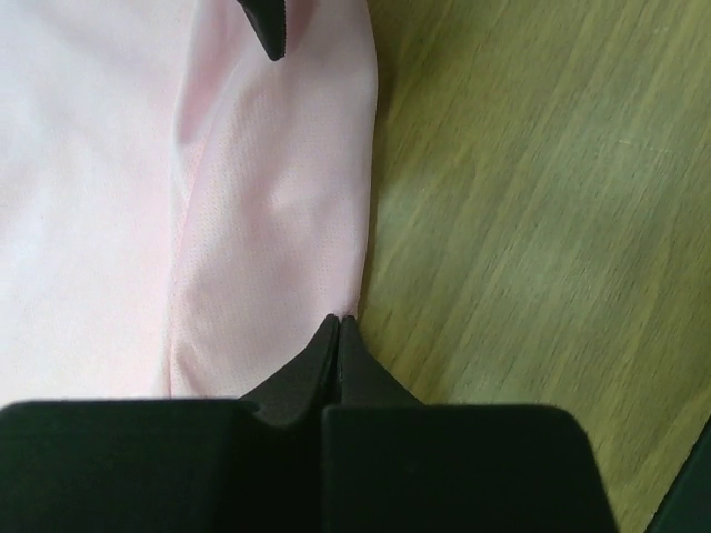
(1) Kindly provide the distance between the point at (206, 235) and the point at (212, 195). Report lengths in centimetres. Leave out the unit.
Solution: 1.5
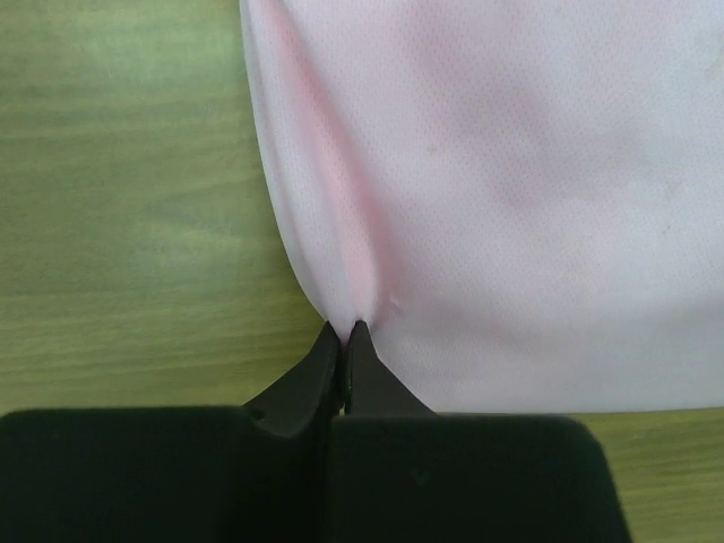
(2) Kindly provide the distance between the point at (43, 325) and the point at (66, 281). Report lengths in centimetres. Leave out the unit.
Solution: 1.9
